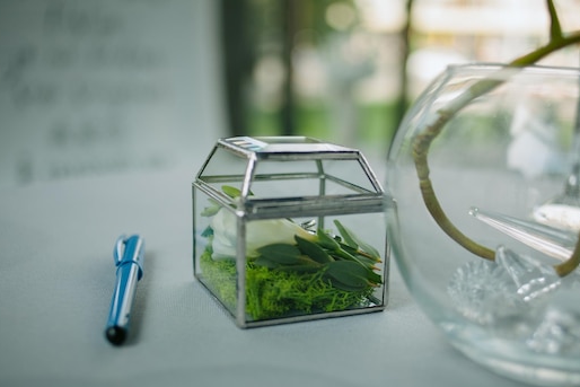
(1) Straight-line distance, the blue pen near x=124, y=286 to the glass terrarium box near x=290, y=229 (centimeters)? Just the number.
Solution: 10
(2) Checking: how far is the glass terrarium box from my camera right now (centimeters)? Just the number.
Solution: 58
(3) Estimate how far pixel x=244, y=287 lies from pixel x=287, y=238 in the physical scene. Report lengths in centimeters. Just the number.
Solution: 4
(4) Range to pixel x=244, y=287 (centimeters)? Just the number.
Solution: 57
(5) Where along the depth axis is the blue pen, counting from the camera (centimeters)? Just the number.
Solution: 59
